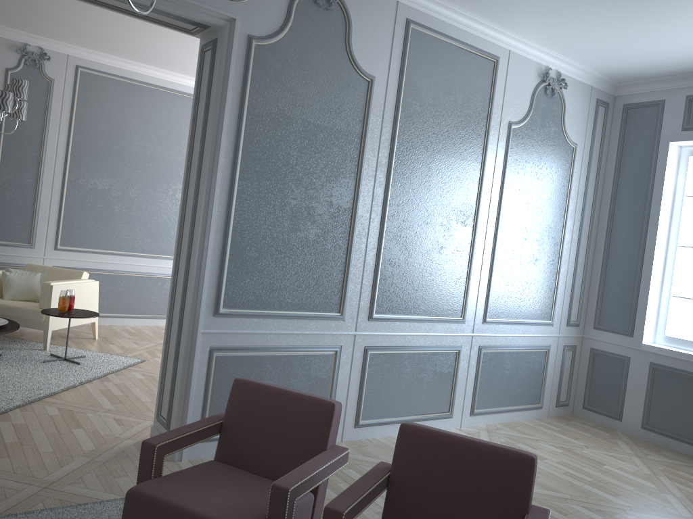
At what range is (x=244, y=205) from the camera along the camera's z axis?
10.2ft

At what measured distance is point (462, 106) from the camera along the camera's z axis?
13.0 feet

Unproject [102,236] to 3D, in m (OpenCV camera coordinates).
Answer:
(-2.52, -0.13, 6.19)

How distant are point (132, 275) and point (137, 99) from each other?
185cm

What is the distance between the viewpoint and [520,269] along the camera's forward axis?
4435 mm

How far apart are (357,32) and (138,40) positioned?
2.80 m

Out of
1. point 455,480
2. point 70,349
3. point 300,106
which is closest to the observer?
point 455,480

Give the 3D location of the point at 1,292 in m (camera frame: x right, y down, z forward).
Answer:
(-3.04, 0.38, 5.29)

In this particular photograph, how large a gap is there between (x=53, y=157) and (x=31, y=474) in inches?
157

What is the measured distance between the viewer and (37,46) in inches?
224

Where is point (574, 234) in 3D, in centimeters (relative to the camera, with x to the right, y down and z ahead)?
(182, -12, 478)

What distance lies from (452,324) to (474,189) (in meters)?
0.93

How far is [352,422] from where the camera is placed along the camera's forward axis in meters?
3.64

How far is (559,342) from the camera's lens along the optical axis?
4.79 m

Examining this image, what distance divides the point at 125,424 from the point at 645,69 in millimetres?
4319

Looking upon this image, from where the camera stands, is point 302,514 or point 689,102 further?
point 689,102

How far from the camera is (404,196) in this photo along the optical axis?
3727 mm

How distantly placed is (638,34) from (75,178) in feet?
16.7

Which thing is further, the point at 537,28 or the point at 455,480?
the point at 537,28

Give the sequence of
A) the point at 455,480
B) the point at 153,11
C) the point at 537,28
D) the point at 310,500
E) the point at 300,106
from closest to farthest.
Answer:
the point at 455,480, the point at 310,500, the point at 153,11, the point at 300,106, the point at 537,28

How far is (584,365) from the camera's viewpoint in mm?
4942

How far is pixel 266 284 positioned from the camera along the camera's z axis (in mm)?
3224

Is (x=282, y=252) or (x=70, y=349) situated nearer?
(x=282, y=252)
